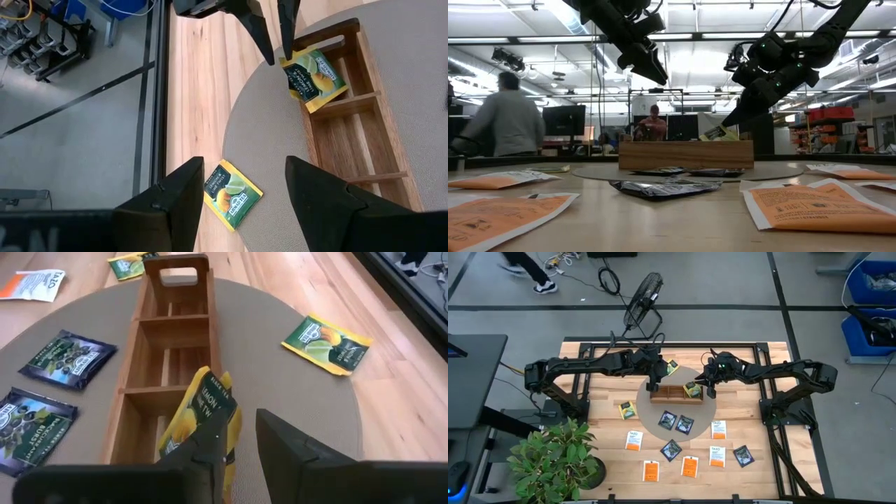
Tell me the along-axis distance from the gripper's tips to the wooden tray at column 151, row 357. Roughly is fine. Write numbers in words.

five inches

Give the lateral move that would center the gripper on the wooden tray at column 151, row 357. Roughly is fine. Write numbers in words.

left: three inches

